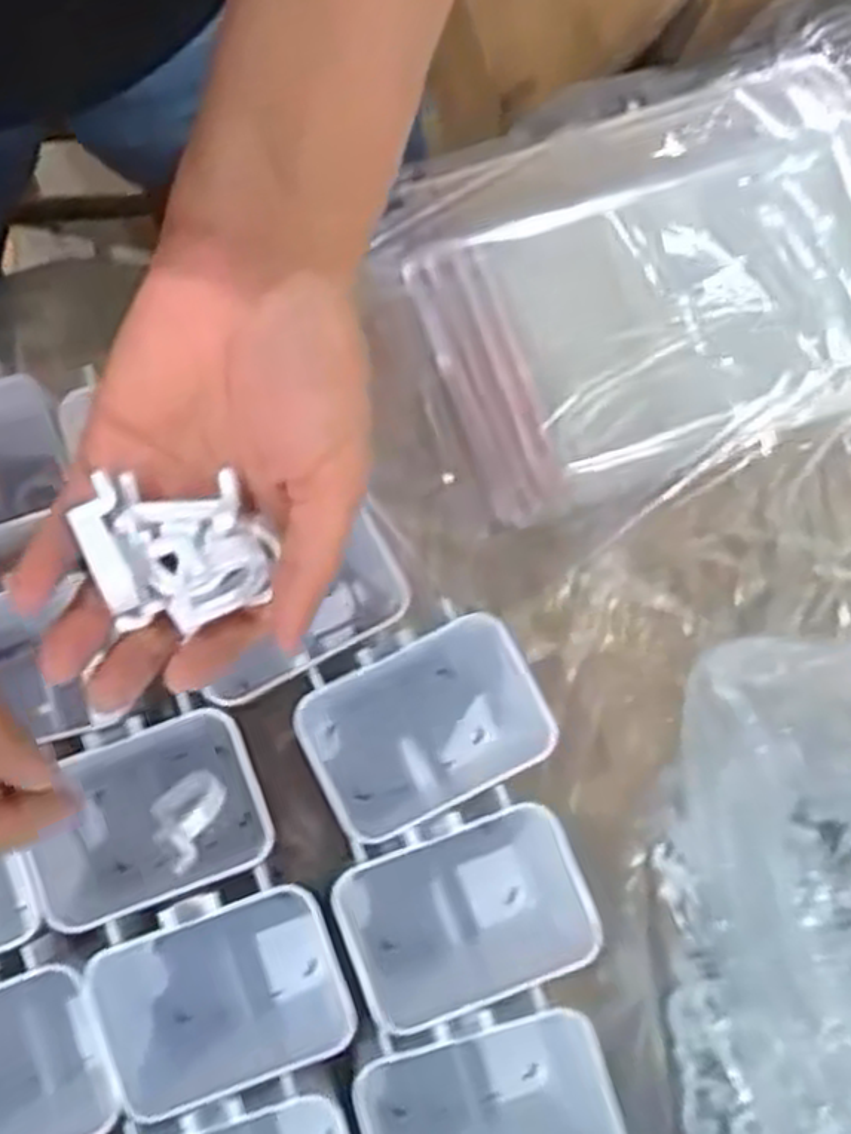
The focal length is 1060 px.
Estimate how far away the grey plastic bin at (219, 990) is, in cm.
43.5
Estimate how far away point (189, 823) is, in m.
0.412
